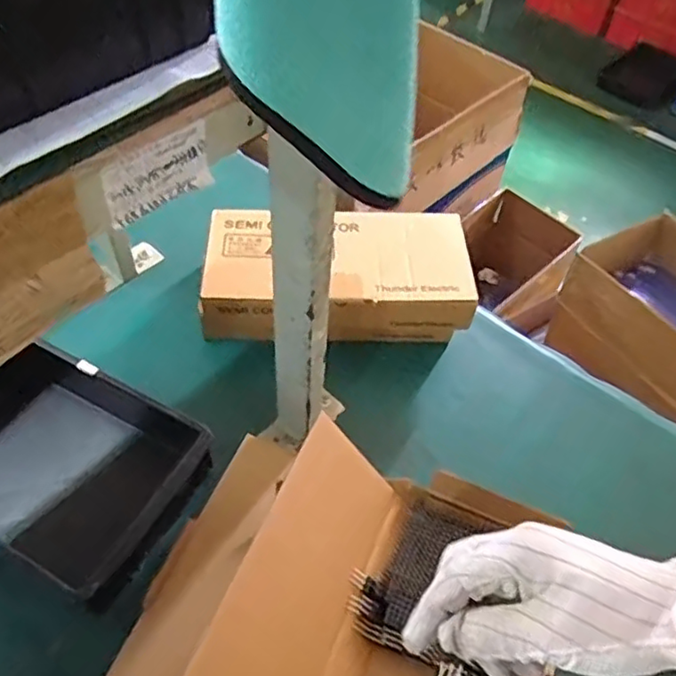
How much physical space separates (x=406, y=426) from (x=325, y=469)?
8.49 inches

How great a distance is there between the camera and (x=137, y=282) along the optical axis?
898 millimetres

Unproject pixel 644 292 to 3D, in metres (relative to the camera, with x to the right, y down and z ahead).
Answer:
(0.631, -0.094, 1.304)

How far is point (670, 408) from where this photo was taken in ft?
3.753

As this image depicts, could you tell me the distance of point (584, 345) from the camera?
4.075 ft

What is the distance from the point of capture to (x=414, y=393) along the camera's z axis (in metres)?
0.821

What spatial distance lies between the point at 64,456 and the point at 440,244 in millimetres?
526

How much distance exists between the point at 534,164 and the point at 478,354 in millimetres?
1707

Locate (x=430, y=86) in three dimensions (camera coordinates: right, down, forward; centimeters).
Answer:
(24.7, -67.3, 169.6)

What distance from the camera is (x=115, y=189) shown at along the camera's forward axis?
1.283 ft

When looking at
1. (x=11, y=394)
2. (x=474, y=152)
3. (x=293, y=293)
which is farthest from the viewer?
(x=474, y=152)

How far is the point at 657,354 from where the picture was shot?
111.0 cm

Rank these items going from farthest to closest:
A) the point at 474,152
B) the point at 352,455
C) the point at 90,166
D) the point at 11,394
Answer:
the point at 474,152 > the point at 11,394 > the point at 352,455 > the point at 90,166

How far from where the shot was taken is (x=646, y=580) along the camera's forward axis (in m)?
0.316

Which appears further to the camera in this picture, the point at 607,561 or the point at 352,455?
the point at 352,455

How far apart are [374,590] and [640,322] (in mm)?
749

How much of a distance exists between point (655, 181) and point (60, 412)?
2428mm

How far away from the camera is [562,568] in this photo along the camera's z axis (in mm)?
320

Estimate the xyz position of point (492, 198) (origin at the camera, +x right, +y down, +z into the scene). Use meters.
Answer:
(0.412, -0.372, 1.693)

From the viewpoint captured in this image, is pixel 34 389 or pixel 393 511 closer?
pixel 393 511

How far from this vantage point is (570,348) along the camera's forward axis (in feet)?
4.206

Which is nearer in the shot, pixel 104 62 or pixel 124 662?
pixel 104 62

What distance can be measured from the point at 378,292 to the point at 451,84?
1.117 metres
